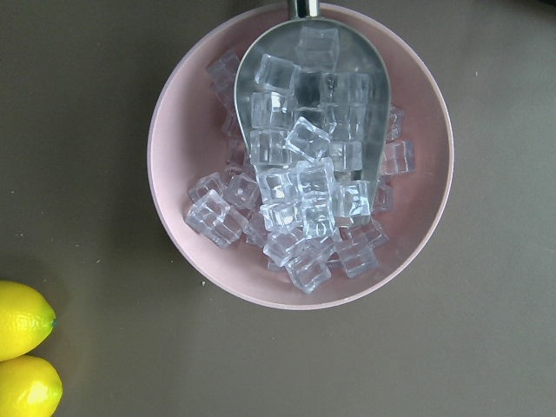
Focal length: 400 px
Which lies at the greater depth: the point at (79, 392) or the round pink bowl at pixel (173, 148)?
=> The point at (79, 392), by depth.
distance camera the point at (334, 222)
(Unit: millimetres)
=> It's about 278 millimetres away.
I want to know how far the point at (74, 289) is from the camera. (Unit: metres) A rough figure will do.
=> 0.38 metres, roughly.
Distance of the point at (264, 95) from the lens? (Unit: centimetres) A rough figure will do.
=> The camera is 27 centimetres from the point at (264, 95).
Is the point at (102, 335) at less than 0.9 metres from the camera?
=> yes
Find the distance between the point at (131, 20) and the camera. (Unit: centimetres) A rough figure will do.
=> Somewhere near 35 centimetres.
